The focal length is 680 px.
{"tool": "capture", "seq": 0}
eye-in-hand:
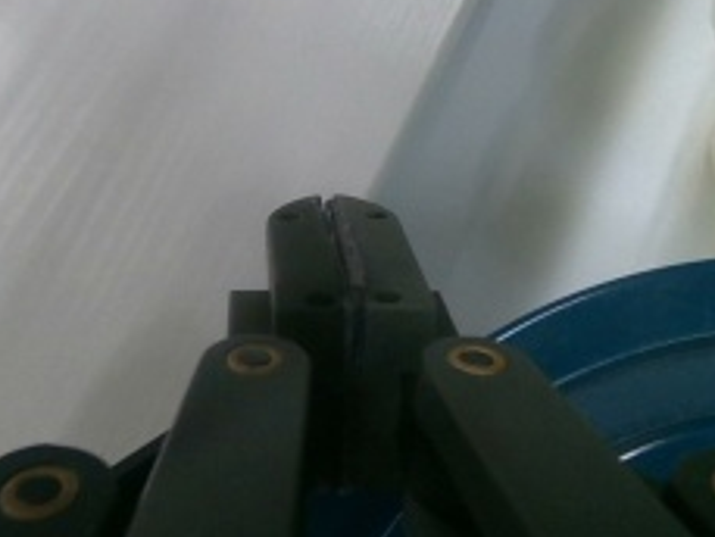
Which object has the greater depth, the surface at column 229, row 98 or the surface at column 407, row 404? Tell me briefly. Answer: The surface at column 229, row 98 is further.
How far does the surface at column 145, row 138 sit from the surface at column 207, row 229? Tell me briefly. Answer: That's roughly 30 millimeters.
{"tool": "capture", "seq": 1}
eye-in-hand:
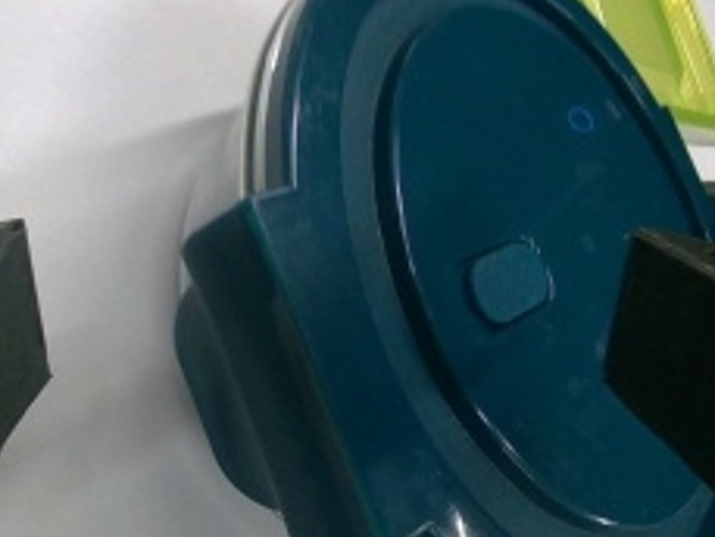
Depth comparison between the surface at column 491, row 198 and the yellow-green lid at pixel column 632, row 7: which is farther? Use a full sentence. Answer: The more distant is the yellow-green lid at pixel column 632, row 7.
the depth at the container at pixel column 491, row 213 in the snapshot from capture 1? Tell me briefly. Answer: It's 122 millimeters away.
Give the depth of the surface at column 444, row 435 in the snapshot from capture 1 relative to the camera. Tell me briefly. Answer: It's about 101 millimeters away.
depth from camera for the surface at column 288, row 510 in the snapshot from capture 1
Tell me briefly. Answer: The depth is 92 millimeters.
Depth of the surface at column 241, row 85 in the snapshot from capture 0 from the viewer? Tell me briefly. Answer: Depth: 169 millimeters.
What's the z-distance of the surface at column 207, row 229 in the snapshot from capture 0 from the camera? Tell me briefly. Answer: Estimated at 159 millimeters.
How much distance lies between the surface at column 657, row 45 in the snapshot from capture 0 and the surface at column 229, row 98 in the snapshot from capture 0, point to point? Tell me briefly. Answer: They're about 108 millimeters apart.
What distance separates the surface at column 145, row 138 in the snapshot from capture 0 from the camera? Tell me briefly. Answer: Roughly 167 millimeters from the viewpoint.
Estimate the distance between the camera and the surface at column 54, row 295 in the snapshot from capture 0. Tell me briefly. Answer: Approximately 158 millimeters.
